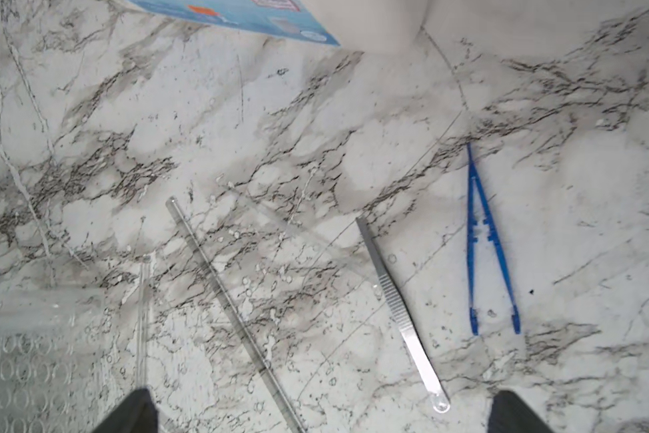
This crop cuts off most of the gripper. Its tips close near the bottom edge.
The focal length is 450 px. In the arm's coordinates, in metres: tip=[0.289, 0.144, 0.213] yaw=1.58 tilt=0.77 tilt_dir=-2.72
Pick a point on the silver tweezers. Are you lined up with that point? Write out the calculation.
Silver tweezers: pixel (402, 313)
Spot straight below the gripper: (435, 321)
Gap right in the picture ≈ -0.019 m
Gap up in the picture ≈ 0.005 m
Picture right, in the arm's axes = (cos(yaw), sin(yaw)) = (cos(1.58), sin(1.58)) = (-0.009, 1.000)
Picture up, in the arm's axes = (-sin(yaw), cos(yaw)) = (-1.000, -0.009)
Move = gap right × picture right + gap up × picture up = -0.019 × (-0.009, 1.000) + 0.005 × (-1.000, -0.009) = (-0.005, -0.019) m
Goal = tip + move = (0.289, 0.144) + (-0.005, -0.019) = (0.284, 0.125) m
Distance to move = √((-0.005)² + (-0.019)²) = 0.01965 m
Lined up (within 0.02 m)? 0.01965 < 0.02, so yes
